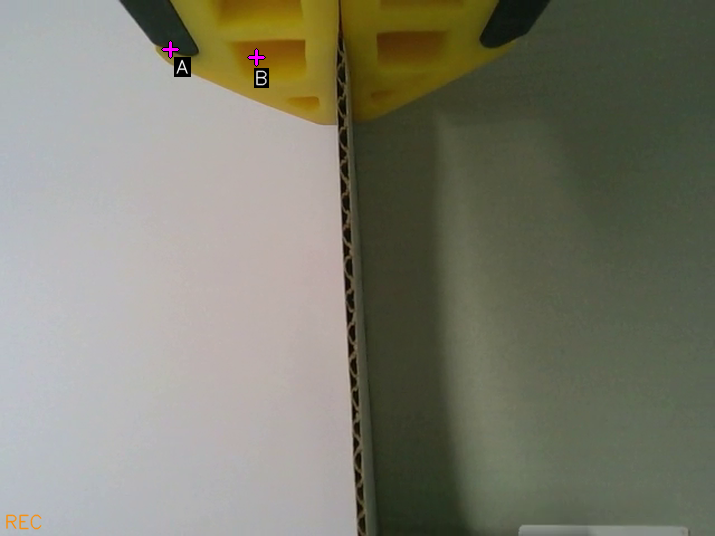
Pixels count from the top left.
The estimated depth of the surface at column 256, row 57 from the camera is 7.1 cm.
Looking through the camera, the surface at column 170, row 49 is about 6.2 cm away.
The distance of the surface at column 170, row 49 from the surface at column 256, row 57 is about 1.4 cm.
